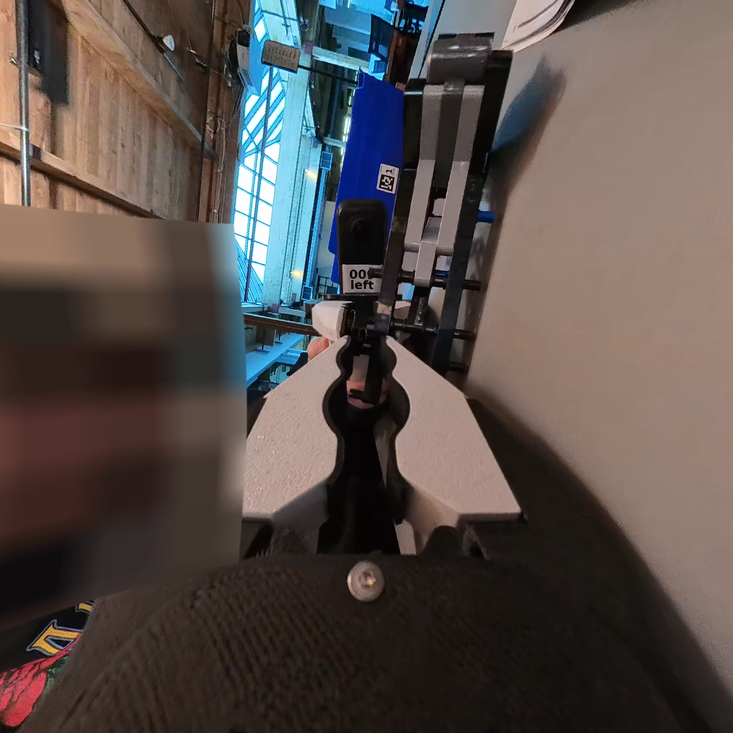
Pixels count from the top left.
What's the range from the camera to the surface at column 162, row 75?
It's roughly 376.3 centimeters from the lens.

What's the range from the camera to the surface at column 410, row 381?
It's roughly 10.4 centimeters from the lens.

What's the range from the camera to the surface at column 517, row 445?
It's roughly 7.9 centimeters from the lens.

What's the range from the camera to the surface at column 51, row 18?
It's roughly 244.4 centimeters from the lens.

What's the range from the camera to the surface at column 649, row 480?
It's roughly 6.1 centimeters from the lens.

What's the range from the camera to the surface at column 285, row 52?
It's roughly 280.9 centimeters from the lens.

